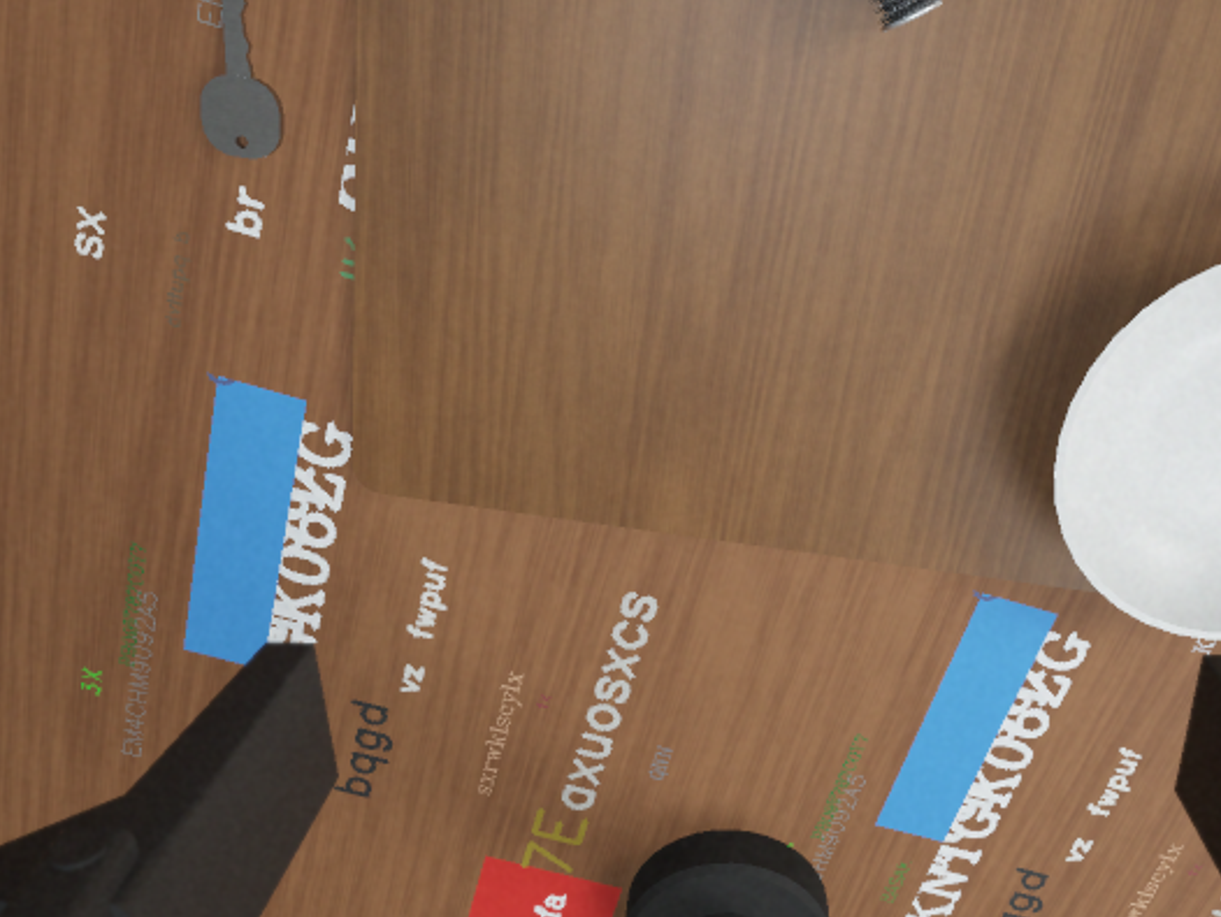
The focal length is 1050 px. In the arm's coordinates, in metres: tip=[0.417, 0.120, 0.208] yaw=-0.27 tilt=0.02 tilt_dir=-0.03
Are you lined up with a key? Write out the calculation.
Key: at (237, 89)
Spot straight below the gripper: (743, 284)
Error right in the picture ≈ -0.160 m
Error up in the picture ≈ 0.063 m
Picture right, in the arm's axes = (cos(yaw), sin(yaw)) = (cos(-0.27), sin(-0.27)) = (0.964, -0.267)
Picture up, in the arm's axes = (-sin(yaw), cos(yaw)) = (0.267, 0.964)
Move = error right · picture right + error up · picture up = -0.160 · (0.964, -0.267) + 0.063 · (0.267, 0.964) = (-0.137, 0.103) m
Target = tip + move = (0.417, 0.120) + (-0.137, 0.103) = (0.280, 0.223) m
Distance to move = √((-0.137)² + 0.103²) = 0.171 m
Lined up (within 0.02 m)? 0.171 ≥ 0.02, so no
